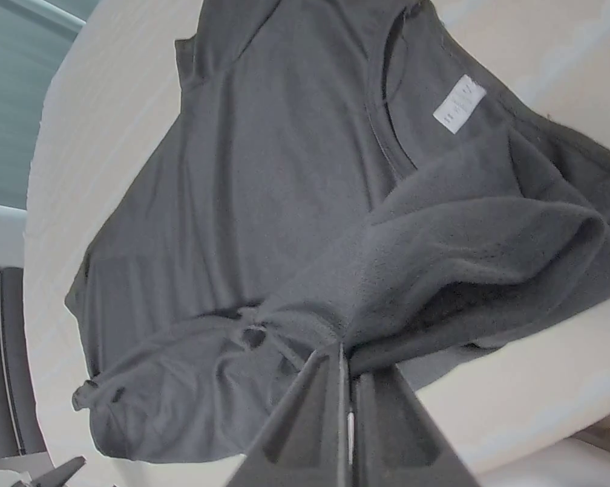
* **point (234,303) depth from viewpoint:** 24.3 centimeters
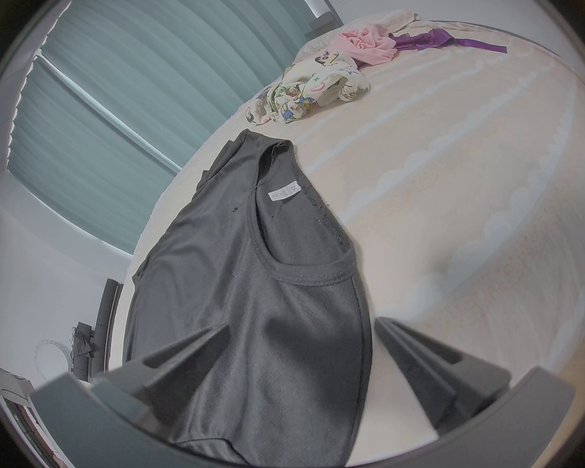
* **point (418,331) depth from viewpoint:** 6.1 centimeters
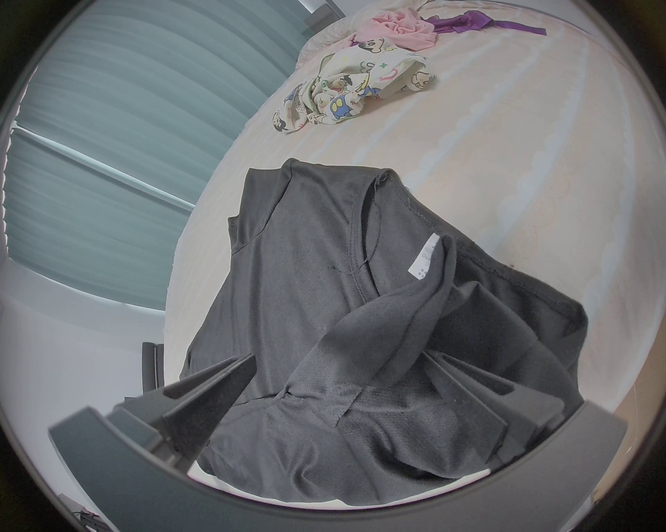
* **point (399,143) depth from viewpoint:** 15.2 centimeters
